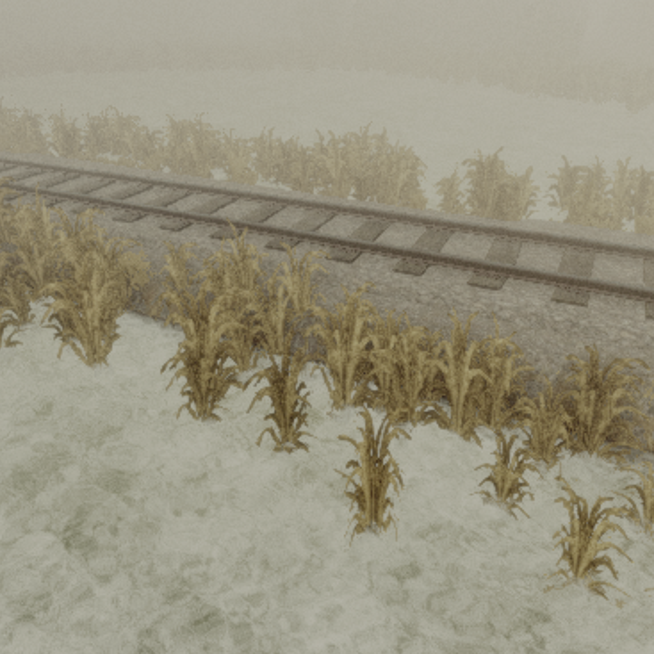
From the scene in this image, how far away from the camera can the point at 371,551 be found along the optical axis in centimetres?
624

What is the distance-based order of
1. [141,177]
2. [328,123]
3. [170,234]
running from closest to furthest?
[170,234]
[141,177]
[328,123]

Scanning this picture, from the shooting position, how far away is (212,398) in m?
7.62

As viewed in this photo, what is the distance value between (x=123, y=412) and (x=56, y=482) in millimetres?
1282

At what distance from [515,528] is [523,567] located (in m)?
0.46

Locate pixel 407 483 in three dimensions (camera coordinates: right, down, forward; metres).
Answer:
(0.94, 1.75, 6.98)

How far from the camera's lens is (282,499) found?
684 cm

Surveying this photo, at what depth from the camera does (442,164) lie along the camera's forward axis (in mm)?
18460

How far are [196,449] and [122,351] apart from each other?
109 inches

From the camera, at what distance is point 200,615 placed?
5742mm

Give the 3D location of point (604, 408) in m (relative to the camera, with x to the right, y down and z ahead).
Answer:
(2.88, 0.80, 6.04)

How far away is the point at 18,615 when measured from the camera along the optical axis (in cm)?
581

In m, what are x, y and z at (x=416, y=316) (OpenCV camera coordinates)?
(1.30, -0.21, 8.31)

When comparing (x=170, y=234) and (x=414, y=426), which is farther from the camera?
(x=170, y=234)

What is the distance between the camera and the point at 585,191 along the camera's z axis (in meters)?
11.1

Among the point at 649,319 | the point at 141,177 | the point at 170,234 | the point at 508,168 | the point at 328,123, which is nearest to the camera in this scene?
the point at 649,319

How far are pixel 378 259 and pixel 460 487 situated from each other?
4.09 meters

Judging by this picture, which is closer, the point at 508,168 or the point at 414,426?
the point at 414,426

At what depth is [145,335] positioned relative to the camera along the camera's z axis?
31.6ft

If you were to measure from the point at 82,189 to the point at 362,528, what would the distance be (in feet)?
35.7

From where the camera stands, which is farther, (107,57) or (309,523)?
(107,57)
